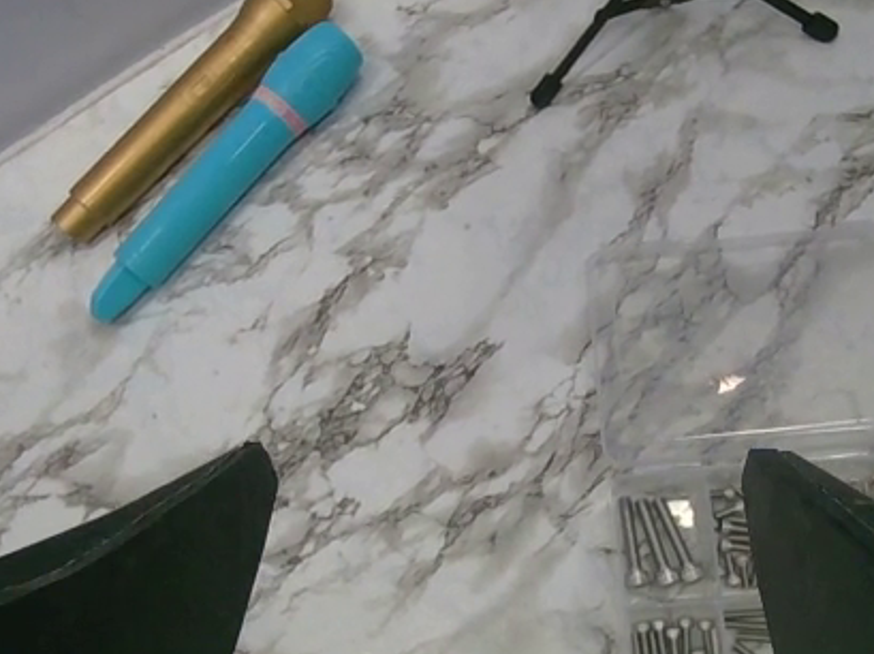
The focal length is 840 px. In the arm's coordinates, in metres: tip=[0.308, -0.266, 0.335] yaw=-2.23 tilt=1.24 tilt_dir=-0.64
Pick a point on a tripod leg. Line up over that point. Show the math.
Tripod leg: pixel (550, 84)
Where the gripper would land: (580, 617)
Gap right in the picture ≈ -0.013 m
Gap up in the picture ≈ 0.327 m
Picture right, in the arm's axes = (cos(yaw), sin(yaw)) = (cos(-2.23), sin(-2.23)) = (-0.612, -0.790)
Picture up, in the arm's axes = (-sin(yaw), cos(yaw)) = (0.790, -0.612)
Move = gap right × picture right + gap up × picture up = -0.013 × (-0.612, -0.790) + 0.327 × (0.790, -0.612) = (0.266, -0.190) m
Target = tip + move = (0.308, -0.266) + (0.266, -0.190) = (0.574, -0.456) m
Length of the move = √(0.266² + (-0.190)²) = 0.327 m
Already lined up (within 0.02 m)? 0.327 ≥ 0.02, so no
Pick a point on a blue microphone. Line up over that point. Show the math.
Blue microphone: pixel (313, 73)
Where the gripper would land: (580, 617)
Gap right in the picture ≈ -0.160 m
Gap up in the picture ≈ 0.326 m
Picture right, in the arm's axes = (cos(yaw), sin(yaw)) = (cos(-2.23), sin(-2.23)) = (-0.612, -0.790)
Picture up, in the arm's axes = (-sin(yaw), cos(yaw)) = (0.790, -0.612)
Move = gap right × picture right + gap up × picture up = -0.160 × (-0.612, -0.790) + 0.326 × (0.790, -0.612) = (0.355, -0.073) m
Target = tip + move = (0.308, -0.266) + (0.355, -0.073) = (0.663, -0.339) m
Length of the move = √(0.355² + (-0.073)²) = 0.362 m
Already lined up (within 0.02 m)? 0.362 ≥ 0.02, so no
